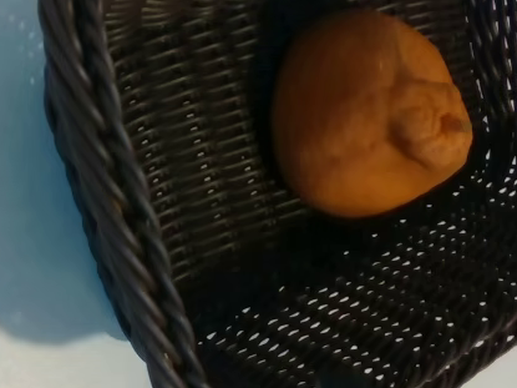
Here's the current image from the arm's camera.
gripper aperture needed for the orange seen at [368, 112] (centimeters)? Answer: I'd estimate 7.7 centimeters.
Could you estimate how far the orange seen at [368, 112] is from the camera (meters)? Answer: It's about 0.253 meters away.
